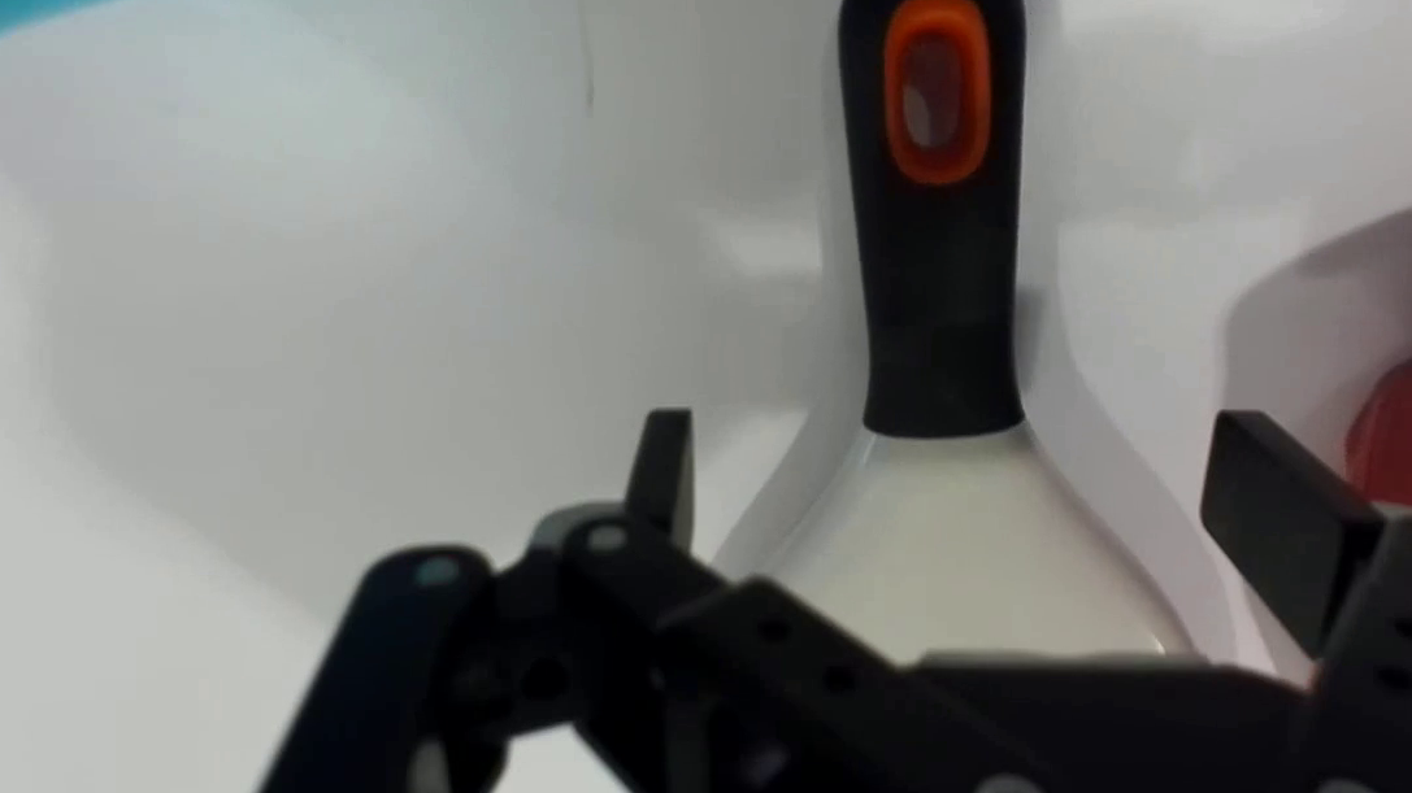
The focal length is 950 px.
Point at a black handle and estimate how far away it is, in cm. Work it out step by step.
Pixel: (935, 217)
Edges: (852, 188), (1017, 188)
Size in pixels = 1017 - 852 = 165 px
Real size ≈ 3.6 cm
Distance = focal length * real size / size in pixels = 950 * 3.6 / 165 = 20.7 cm
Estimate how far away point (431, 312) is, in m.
0.25
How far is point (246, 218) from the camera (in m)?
0.24
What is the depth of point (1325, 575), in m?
0.13
